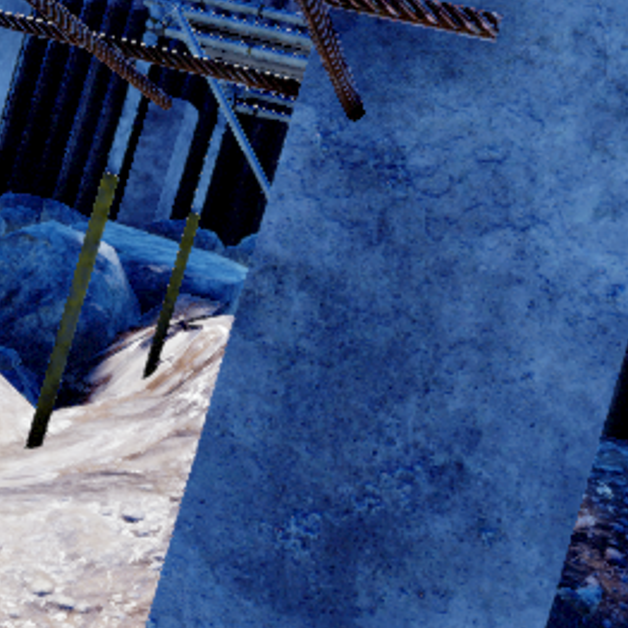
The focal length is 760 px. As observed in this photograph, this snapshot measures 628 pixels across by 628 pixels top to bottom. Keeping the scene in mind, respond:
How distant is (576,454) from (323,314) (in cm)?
45

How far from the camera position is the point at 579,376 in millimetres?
1182

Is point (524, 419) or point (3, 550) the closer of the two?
point (524, 419)

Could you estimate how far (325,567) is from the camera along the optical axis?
1242 mm

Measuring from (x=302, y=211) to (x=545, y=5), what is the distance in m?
0.50

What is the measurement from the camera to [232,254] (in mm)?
10930

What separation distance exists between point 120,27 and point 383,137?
15047 mm

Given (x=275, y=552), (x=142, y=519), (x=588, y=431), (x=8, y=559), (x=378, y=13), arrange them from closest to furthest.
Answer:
(x=378, y=13)
(x=588, y=431)
(x=275, y=552)
(x=8, y=559)
(x=142, y=519)

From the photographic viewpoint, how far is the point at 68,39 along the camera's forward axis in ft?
4.70

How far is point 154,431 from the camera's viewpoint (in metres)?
4.18

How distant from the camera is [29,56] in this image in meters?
14.9

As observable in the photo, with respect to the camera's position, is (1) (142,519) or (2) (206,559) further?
(1) (142,519)

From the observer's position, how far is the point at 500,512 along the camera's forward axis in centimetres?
120

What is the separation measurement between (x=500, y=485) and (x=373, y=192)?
50 centimetres

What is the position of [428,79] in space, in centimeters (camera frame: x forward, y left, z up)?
(123, -18, 38)

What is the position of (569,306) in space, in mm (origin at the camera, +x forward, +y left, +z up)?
(1187, -394, 13)

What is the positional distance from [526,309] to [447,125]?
0.32 metres

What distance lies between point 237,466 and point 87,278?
330 cm

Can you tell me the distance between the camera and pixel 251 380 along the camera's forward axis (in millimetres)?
1268

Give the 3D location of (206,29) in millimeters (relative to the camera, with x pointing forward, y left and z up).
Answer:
(4556, 650, 1723)

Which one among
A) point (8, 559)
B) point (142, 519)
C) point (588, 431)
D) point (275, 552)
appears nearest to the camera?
point (588, 431)

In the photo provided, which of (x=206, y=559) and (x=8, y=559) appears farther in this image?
(x=8, y=559)

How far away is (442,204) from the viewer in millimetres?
1221
